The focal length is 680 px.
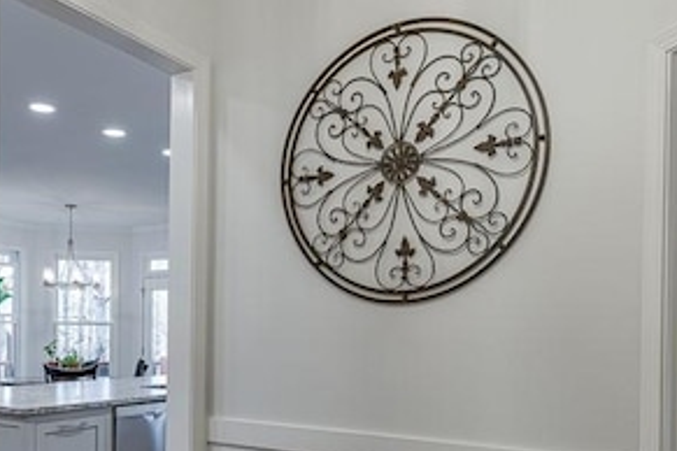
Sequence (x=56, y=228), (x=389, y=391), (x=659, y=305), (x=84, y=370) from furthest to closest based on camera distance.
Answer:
(x=56, y=228) > (x=84, y=370) > (x=389, y=391) > (x=659, y=305)

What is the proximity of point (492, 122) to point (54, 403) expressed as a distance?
2.76m

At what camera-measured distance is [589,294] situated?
1.95 m

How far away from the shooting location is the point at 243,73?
104 inches

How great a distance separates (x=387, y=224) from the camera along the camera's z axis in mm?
2274

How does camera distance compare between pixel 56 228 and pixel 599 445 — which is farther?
pixel 56 228

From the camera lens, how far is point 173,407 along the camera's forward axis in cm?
248

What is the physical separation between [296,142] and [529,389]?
3.75 ft

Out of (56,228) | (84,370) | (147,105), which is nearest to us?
(147,105)

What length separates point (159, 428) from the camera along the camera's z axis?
4202 mm

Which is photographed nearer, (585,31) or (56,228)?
(585,31)

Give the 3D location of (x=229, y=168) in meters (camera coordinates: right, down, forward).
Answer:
(-0.42, -0.20, 2.60)

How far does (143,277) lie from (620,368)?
8.05 m

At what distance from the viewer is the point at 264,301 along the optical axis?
2465mm

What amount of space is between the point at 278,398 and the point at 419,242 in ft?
2.47

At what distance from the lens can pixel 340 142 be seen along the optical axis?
2.39 metres

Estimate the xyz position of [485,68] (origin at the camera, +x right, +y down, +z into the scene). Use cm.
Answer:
(42, -45, 219)

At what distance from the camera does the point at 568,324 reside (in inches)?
77.3

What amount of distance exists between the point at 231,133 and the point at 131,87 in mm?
1760

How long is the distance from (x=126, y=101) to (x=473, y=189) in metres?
2.88

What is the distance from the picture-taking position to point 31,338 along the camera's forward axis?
816 cm

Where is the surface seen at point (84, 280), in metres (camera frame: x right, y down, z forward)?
(-3.38, 0.73, 8.73)

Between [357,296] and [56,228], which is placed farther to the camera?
[56,228]
